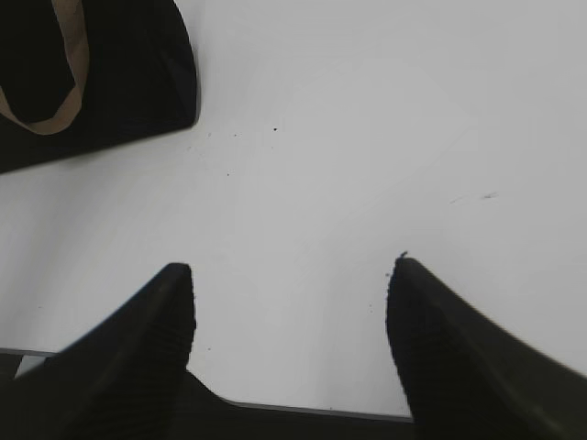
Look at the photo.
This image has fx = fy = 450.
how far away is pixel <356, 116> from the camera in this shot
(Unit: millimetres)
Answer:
441 millimetres.
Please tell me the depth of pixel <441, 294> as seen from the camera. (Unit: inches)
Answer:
Depth: 3.8 inches.
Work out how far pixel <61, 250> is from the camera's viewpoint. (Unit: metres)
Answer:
It's roughly 0.410 metres from the lens.
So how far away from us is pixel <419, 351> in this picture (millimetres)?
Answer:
Maybe 98 millimetres.
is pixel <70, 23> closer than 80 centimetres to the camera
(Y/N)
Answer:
Y.
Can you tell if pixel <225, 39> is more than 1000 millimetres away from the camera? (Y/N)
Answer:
N.
